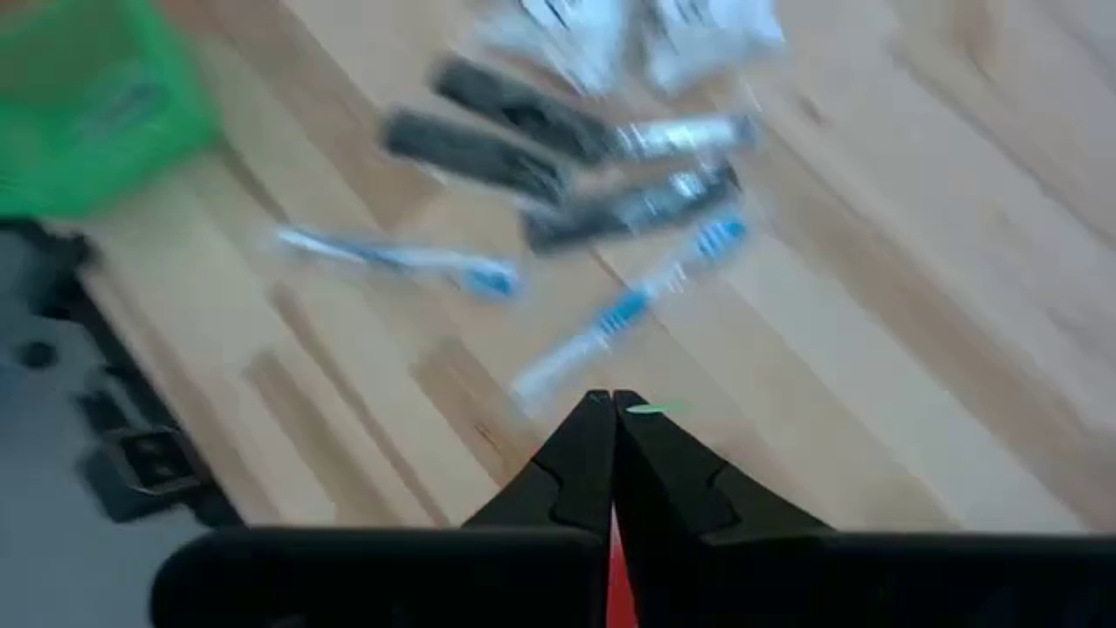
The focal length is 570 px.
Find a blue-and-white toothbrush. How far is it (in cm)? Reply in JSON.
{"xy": [707, 252], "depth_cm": 32.5}
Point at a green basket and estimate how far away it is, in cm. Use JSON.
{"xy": [107, 110], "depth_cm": 40.4}
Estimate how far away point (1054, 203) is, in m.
0.299
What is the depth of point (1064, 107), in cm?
30.4
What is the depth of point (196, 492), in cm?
34.4
